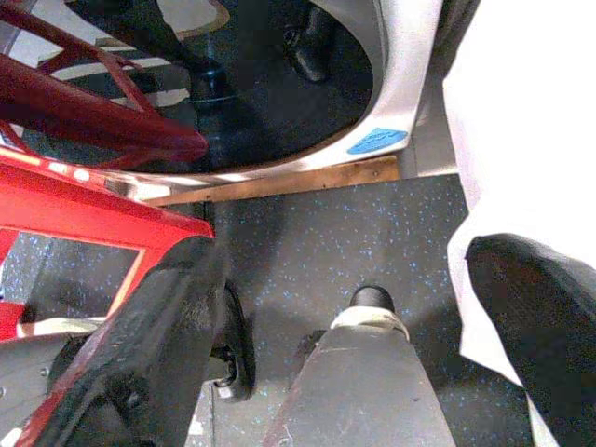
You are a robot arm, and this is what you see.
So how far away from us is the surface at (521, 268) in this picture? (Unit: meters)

0.080

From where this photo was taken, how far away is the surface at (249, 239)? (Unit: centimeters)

67.5

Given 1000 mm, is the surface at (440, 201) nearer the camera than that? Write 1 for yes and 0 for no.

1

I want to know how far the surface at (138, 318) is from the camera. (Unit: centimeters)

6.2

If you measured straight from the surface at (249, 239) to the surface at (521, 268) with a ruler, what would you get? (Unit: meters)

0.611

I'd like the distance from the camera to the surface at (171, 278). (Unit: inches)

2.8

